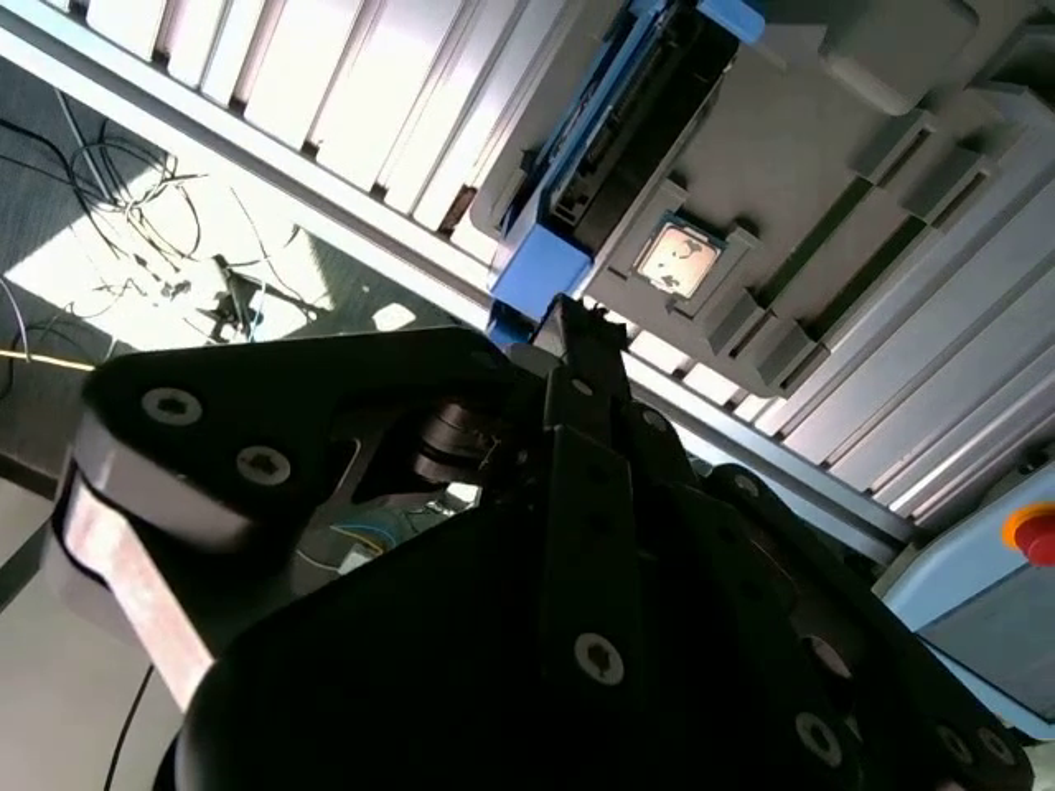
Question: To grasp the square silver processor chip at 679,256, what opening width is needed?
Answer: 3.2 cm

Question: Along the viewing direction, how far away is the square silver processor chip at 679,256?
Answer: 33.0 cm

